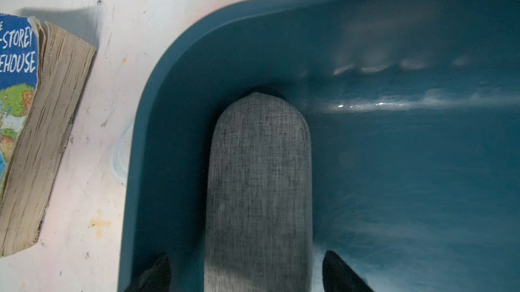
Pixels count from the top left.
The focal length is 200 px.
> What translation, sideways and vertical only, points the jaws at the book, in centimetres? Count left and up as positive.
[17.8, 7.0]
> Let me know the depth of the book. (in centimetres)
16.5
